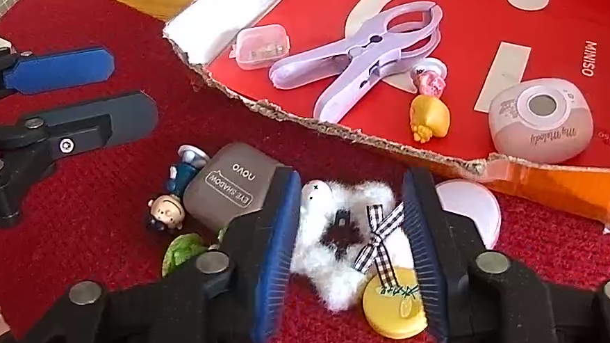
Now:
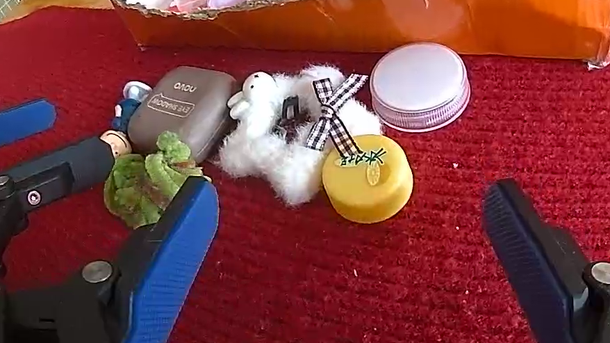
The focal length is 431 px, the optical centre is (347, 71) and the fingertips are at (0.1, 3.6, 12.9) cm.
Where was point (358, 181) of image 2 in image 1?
[392, 311]
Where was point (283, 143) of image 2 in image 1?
[332, 259]
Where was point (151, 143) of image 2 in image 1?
[209, 224]
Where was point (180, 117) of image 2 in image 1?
[238, 205]
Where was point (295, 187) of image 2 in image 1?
[338, 299]
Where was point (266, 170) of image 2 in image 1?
[315, 279]
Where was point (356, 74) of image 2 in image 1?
[405, 202]
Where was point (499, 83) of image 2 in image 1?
[525, 230]
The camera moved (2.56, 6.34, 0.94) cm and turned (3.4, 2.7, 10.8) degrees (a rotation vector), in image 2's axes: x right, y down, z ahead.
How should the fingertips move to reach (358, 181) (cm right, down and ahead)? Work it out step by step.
Match in image 1: (392, 311)
Lens distortion: too large to triangulate
Depth ≈ 13.7 cm
Right of the camera = (x − centre x) × depth ÷ focal length = (358 − 347) × 13.7 ÷ 431 = 0.3 cm
Down from the camera = (y − centre y) × depth ÷ focal length = (181 − 71) × 13.7 ÷ 431 = 3.5 cm
From the fingertips = (right, down, depth) − fingertips = (0.3, 3.5, 13.7) − (0.1, 3.6, 12.9) = (0.2, -0.1, 0.8) cm
Between the fingers? maybe
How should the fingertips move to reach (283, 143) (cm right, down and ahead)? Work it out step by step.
Match in image 1: (332, 259)
Lens distortion: too large to triangulate
Depth ≈ 15.6 cm
Right of the camera = (x − centre x) × depth ÷ focal length = (283 − 347) × 15.6 ÷ 431 = -2.3 cm
Down from the camera = (y − centre y) × depth ÷ focal length = (143 − 71) × 15.6 ÷ 431 = 2.6 cm
From the fingertips = (right, down, depth) − fingertips = (-2.3, 2.6, 15.6) − (0.1, 3.6, 12.9) = (-2.4, -1.0, 2.7) cm
Between the fingers? no
